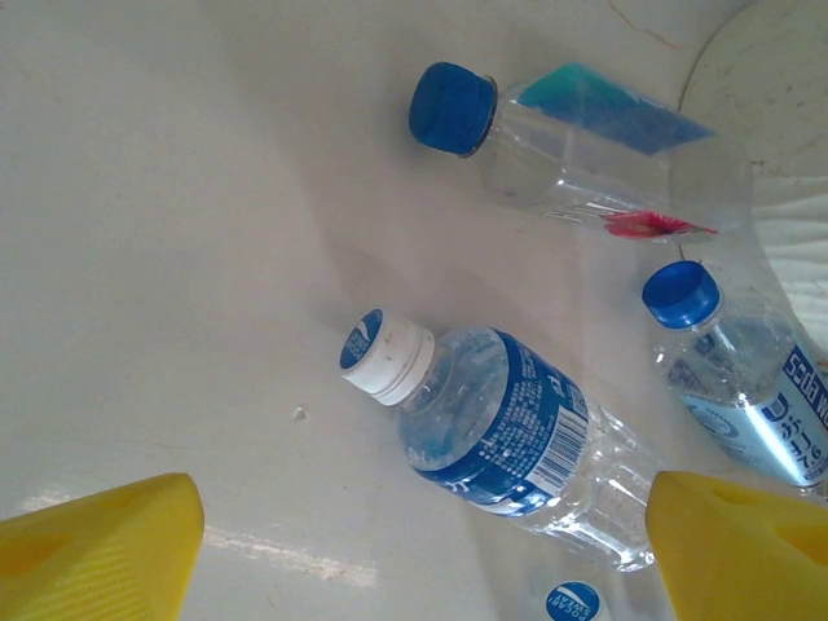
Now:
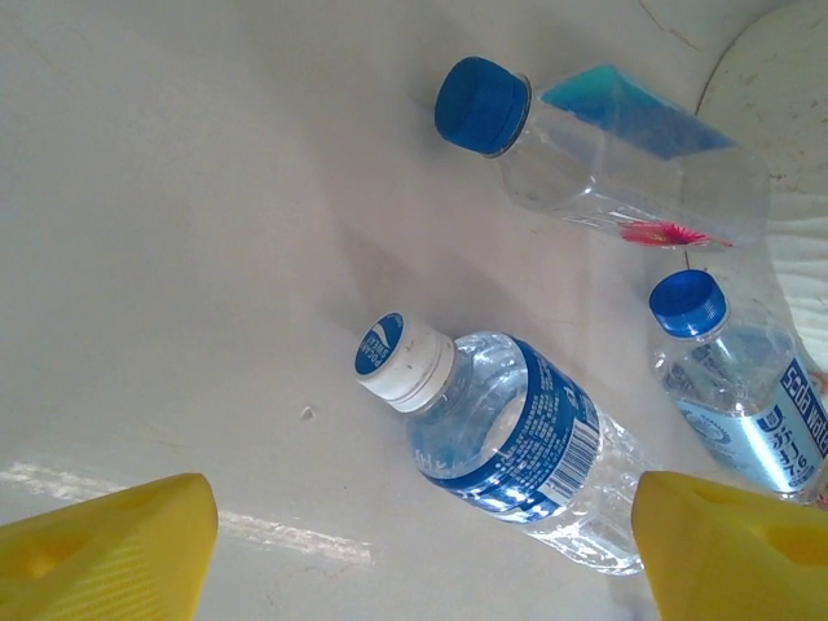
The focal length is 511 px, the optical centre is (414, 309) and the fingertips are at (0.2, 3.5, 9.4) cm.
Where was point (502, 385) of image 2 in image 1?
[483, 375]
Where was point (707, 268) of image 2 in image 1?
[701, 260]
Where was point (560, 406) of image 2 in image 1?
[544, 394]
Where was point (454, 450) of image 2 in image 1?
[439, 442]
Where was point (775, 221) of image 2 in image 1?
[761, 207]
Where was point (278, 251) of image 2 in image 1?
[264, 257]
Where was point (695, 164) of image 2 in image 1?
[678, 157]
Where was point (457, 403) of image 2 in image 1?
[440, 394]
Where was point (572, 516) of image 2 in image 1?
[565, 507]
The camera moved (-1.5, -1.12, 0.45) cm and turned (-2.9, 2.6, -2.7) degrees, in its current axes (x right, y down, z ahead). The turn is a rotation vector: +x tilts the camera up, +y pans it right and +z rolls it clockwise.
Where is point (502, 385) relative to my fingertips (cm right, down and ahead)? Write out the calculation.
Same point in image 1: (483, 375)
Lens distortion: small
Without the rotation = (483, 375) rotated by (2.9, -2.6, 2.7) degrees = (457, 351)
Parallax in x = 457 - 502 = -45 px
Pixels from centre = 457 - 414 = 43 px
Depth = (focal length · move right - pixels from centre · move ahead) / parallax = (511 · (-1.5) - 43 · 0.45) / (-45) = (-766.5 - 19.35) / (-45) = -785.85 / (-45) = 17.5 cm
Right of the camera = (x - centre x) · depth / focal length = (502 - 414) · 17.5 / 511 = 3.0 cm
Down from the camera = (y - centre y) · depth / focal length = (385 - 309) · 17.5 / 511 = 2.6 cm
From the fingertips = (right, down, depth) - fingertips = (3.0, 2.6, 17.5) - (0.2, 3.5, 9.4) = (2.8, -0.9, 8.1) cm
Is that point where the fingertips would close? no
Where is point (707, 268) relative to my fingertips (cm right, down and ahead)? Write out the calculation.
Same point in image 1: (701, 260)
Lens distortion: small
Without the rotation = (701, 260) rotated by (2.9, -2.6, 2.7) degrees = (675, 248)
Parallax in x = 675 - 707 = -32 px
Pixels from centre = 675 - 414 = 261 px
Depth = (focal length · move right - pixels from centre · move ahead) / parallax = (511 · (-1.5) - 261 · 0.45) / (-32) = (-766.5 - 117.45) / (-32) = -883.95 / (-32) = 27.6 cm
Right of the camera ≈ 16.0 cm
Down from the camera ≈ -2.3 cm
From the fingertips = (right, down, depth) - fingertips = (16.0, -2.3, 27.6) - (0.2, 3.5, 9.4) = (15.8, -5.8, 18.2) cm
Is that point where the fingertips would close? no
